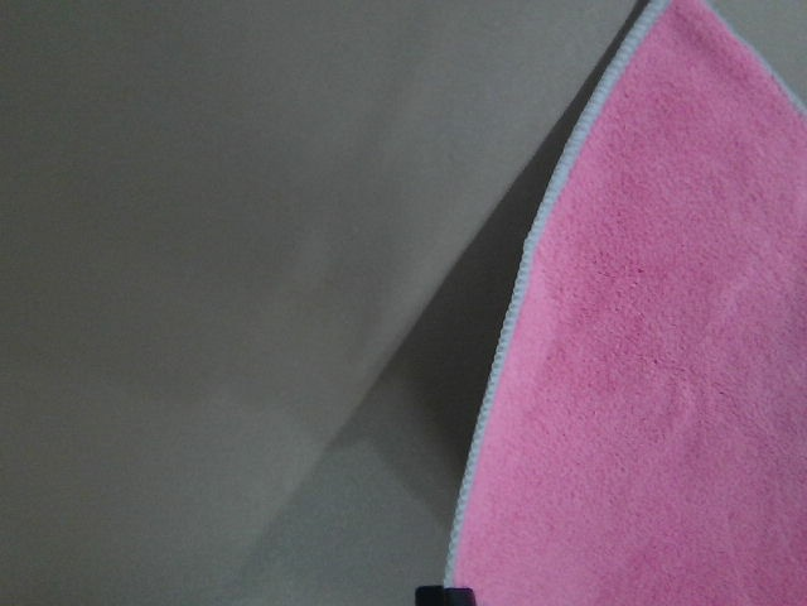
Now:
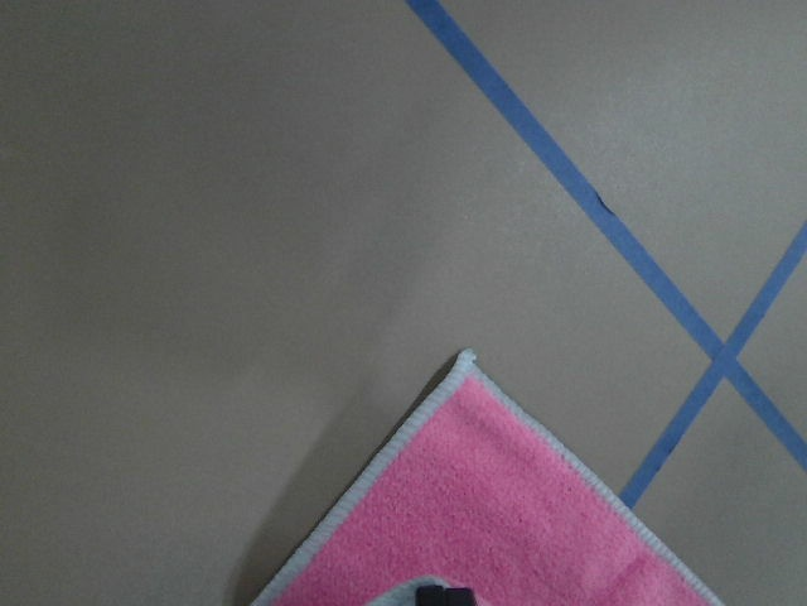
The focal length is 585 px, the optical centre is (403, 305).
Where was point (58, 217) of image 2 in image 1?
out of view
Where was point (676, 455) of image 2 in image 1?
out of view
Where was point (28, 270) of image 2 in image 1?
out of view
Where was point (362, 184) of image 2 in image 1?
out of view
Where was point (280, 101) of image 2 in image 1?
out of view
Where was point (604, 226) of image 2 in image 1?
out of view
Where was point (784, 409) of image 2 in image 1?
out of view
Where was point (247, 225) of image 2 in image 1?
out of view
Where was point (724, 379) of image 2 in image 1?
out of view
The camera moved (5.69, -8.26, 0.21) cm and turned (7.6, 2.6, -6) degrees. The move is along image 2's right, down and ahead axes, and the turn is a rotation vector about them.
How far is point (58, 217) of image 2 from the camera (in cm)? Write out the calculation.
In image 1: out of view, so can't triangulate
Depth ≈ 18.3 cm
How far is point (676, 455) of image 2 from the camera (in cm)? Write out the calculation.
In image 1: out of view, so can't triangulate
Depth ≈ 26.5 cm
